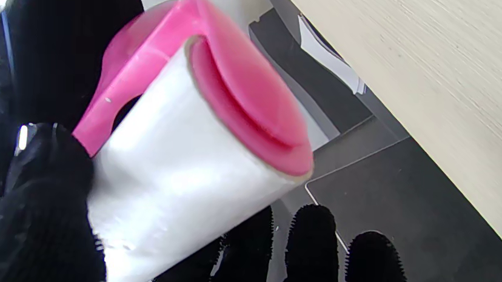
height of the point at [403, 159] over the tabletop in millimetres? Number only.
0
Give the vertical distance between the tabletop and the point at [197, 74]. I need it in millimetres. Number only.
192
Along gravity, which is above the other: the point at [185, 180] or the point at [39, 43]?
point at [39, 43]
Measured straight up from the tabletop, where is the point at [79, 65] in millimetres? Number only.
237
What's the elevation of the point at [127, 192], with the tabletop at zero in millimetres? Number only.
226
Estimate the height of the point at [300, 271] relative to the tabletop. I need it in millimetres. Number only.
198
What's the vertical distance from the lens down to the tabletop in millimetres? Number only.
190
